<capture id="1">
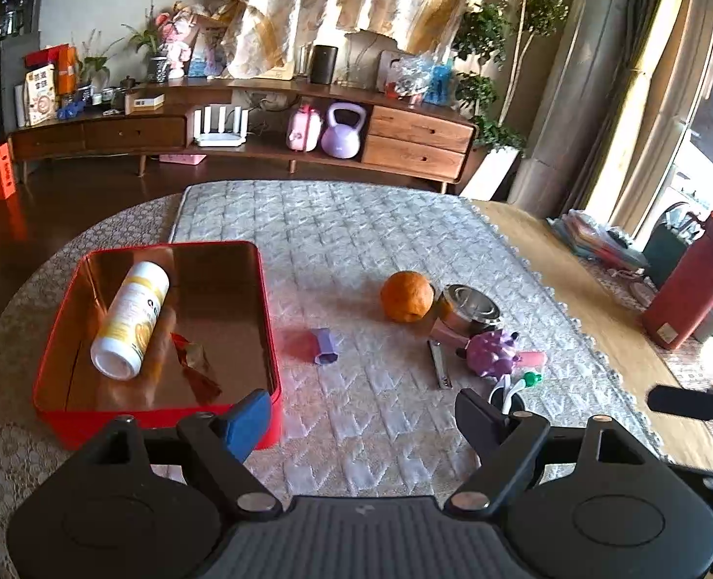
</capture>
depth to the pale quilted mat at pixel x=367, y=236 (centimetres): 52
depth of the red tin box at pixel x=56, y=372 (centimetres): 21
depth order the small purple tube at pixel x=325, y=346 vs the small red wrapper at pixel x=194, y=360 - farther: small purple tube
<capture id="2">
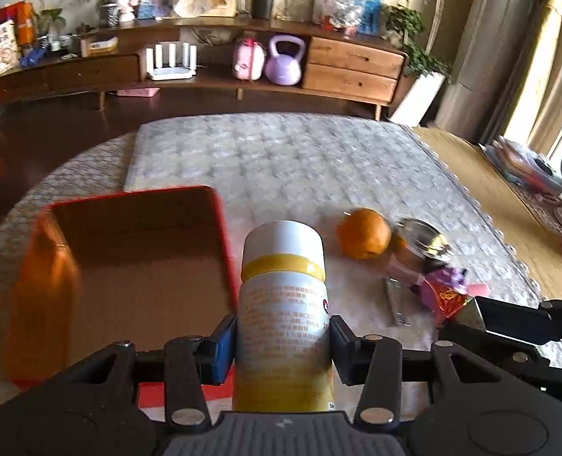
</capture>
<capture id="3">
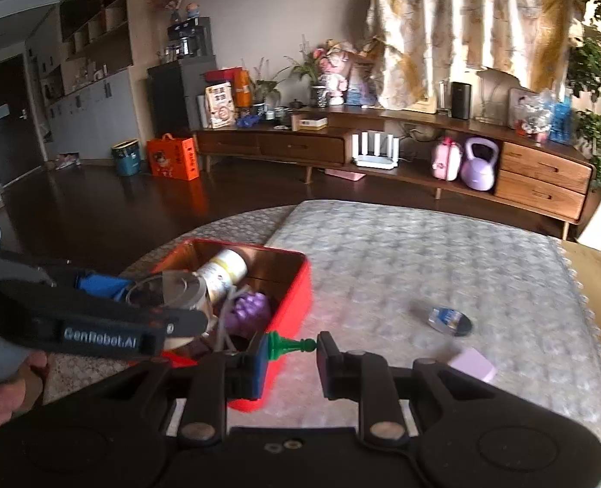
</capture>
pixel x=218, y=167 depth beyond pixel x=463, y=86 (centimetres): 100
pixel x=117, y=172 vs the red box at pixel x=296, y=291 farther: pixel x=117, y=172
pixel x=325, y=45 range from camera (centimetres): 177
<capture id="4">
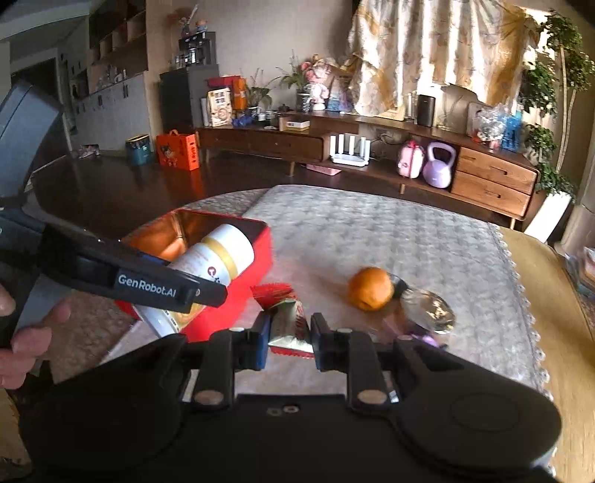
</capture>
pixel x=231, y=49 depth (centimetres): 191
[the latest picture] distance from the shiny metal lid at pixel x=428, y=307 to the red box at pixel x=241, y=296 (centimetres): 23
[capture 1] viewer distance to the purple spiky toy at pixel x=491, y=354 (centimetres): 32
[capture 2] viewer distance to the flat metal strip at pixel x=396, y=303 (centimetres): 31
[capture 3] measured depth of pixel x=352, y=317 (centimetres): 38
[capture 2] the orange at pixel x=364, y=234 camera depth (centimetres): 32
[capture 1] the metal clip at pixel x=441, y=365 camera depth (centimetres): 35
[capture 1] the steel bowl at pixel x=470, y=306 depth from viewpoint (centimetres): 39
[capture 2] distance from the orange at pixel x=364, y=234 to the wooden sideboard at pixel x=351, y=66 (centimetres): 149
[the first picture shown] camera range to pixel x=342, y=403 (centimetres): 30
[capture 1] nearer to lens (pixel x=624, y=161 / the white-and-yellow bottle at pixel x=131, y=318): white-and-yellow bottle at pixel x=131, y=318
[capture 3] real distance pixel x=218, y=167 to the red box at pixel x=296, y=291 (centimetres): 230
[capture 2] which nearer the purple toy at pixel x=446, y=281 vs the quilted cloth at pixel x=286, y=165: purple toy
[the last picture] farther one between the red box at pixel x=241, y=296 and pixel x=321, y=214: pixel x=321, y=214
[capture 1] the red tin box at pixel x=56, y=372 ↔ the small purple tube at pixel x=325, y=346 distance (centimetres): 24
